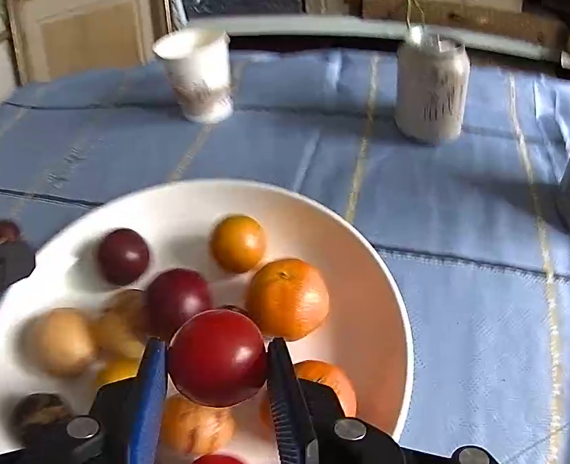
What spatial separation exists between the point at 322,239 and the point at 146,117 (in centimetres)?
28.1

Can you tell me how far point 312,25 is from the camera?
1138mm

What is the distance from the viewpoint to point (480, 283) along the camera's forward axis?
0.26m

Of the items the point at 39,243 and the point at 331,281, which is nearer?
the point at 331,281

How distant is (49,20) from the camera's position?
1.11 m

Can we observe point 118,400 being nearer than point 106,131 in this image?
Yes

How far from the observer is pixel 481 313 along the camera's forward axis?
0.25 meters

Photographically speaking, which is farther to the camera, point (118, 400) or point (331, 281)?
point (331, 281)

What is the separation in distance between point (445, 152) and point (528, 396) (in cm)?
22.2

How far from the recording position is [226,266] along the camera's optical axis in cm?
25.5

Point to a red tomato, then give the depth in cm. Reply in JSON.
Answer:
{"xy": [219, 358], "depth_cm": 10.6}

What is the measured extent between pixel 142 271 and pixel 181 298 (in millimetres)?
75

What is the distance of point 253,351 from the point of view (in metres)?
0.11

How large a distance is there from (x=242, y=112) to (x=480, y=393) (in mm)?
342

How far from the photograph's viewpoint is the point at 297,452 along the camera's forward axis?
76 mm

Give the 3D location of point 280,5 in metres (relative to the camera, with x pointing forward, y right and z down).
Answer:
(1.131, 0.010, -0.679)

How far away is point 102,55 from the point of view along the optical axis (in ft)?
3.80

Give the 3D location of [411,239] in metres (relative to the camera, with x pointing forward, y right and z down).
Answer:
(0.290, 0.091, 0.005)
